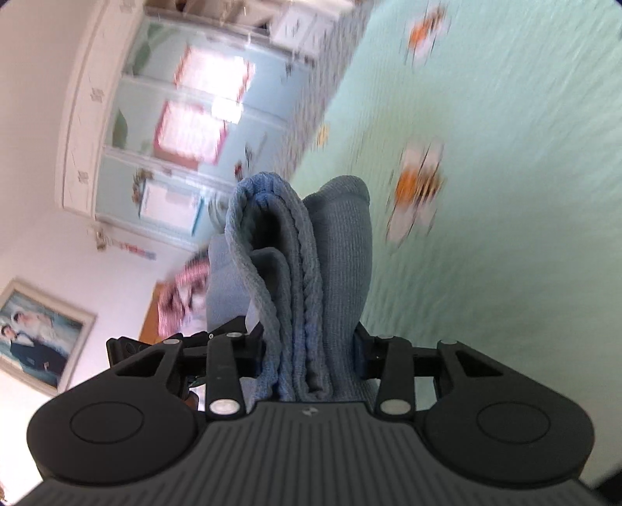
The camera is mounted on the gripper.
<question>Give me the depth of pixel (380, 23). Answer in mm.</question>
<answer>Around 626 mm</answer>
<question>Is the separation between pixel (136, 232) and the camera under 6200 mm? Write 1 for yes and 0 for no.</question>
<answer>1</answer>
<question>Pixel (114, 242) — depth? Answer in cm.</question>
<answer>Around 221.0 cm</answer>
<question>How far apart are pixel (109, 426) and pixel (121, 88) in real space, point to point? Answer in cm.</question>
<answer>Around 270.6 cm</answer>
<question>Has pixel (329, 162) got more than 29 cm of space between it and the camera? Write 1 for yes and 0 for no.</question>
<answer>1</answer>
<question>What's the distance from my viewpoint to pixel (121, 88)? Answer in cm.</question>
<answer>Around 173.5 cm</answer>
